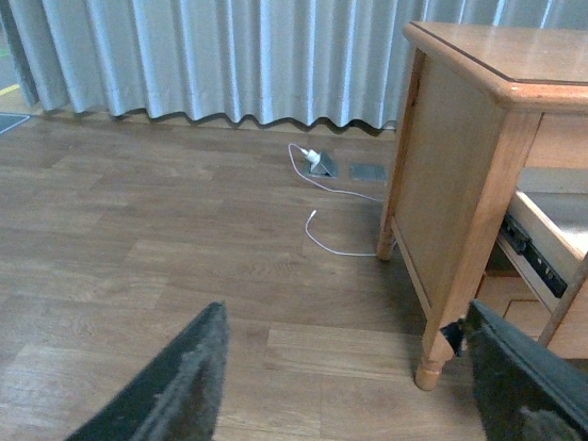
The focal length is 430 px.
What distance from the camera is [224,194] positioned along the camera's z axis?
1.27 metres

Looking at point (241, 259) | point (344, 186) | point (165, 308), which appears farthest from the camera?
point (344, 186)

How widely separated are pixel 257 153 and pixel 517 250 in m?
1.14

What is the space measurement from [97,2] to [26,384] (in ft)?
4.43

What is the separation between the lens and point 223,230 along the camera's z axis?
3.632 feet

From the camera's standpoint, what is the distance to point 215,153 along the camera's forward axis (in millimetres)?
1504

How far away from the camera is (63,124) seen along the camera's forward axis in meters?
1.69

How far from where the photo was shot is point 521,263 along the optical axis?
0.48 m

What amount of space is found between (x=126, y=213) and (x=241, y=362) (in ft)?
1.99

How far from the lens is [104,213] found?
1.16m

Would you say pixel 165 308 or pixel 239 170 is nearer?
pixel 165 308

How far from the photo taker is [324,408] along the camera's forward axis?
0.68 metres

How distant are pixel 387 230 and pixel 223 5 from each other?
1.04 metres

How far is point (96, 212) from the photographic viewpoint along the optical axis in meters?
1.16

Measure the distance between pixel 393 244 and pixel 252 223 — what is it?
0.38 meters

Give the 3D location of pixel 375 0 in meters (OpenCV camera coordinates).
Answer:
(0.287, -0.774, 1.511)

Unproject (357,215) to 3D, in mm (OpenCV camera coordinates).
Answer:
(178, -13, 1192)

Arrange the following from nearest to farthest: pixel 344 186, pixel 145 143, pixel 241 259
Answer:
pixel 241 259, pixel 344 186, pixel 145 143

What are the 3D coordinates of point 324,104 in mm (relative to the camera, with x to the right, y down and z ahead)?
(122, -464, 1724)

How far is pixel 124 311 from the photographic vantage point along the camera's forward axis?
33.64 inches

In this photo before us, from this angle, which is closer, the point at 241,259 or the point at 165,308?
the point at 165,308

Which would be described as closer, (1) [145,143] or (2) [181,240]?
(2) [181,240]

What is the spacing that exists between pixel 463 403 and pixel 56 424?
64.9 cm
